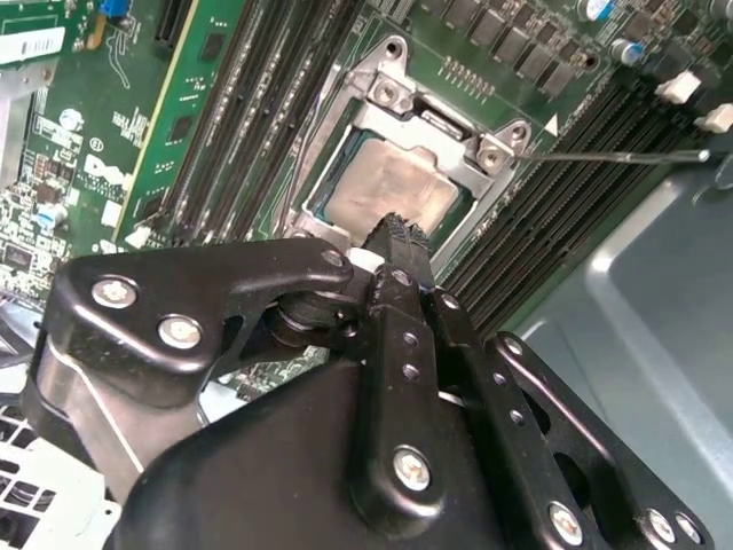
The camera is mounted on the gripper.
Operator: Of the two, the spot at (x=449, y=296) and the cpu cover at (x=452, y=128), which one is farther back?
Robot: the cpu cover at (x=452, y=128)
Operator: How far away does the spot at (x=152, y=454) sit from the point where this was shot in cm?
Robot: approx. 6 cm
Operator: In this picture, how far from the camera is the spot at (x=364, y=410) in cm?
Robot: approx. 7 cm
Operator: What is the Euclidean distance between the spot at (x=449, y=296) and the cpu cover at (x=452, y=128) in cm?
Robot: approx. 7 cm
